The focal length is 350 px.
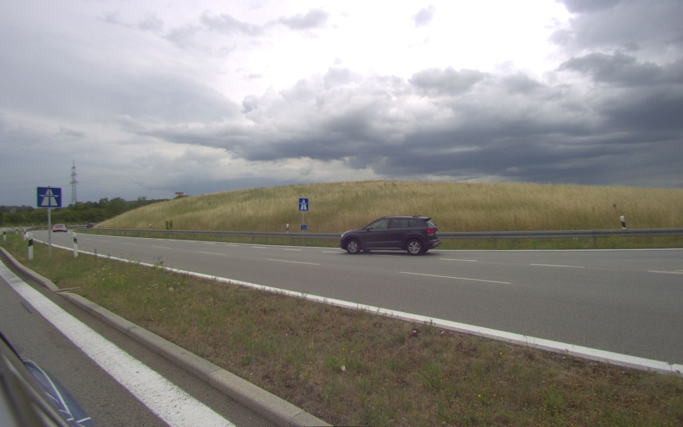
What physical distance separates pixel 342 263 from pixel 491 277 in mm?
4958

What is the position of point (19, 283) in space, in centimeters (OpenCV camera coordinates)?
(-778, 170, 871)

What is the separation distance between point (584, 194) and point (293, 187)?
39786 mm

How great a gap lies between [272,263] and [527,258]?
8796mm

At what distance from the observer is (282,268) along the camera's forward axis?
424 inches

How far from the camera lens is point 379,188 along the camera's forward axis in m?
44.4

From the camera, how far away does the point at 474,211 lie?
23.7 m

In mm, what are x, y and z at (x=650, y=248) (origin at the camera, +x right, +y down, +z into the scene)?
(12504, 1388, 14135)

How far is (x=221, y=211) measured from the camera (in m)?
43.7

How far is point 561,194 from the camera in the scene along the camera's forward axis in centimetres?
2581

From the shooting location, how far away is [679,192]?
28815 mm

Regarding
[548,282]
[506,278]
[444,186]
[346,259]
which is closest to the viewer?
[548,282]

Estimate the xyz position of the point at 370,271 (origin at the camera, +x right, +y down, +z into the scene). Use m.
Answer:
(0.93, 1.60, 9.80)

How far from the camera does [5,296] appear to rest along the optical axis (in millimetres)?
7016

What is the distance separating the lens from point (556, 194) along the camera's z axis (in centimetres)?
2884

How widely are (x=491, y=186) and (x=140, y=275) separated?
36787mm

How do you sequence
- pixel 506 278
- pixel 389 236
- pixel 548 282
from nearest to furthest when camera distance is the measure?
1. pixel 548 282
2. pixel 506 278
3. pixel 389 236

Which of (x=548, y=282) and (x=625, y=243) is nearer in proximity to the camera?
(x=548, y=282)

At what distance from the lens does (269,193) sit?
54187 mm

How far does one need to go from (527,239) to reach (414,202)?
12.2 metres

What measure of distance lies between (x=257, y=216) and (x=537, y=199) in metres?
24.4

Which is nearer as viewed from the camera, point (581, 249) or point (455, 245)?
point (455, 245)

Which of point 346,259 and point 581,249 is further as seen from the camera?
point 581,249
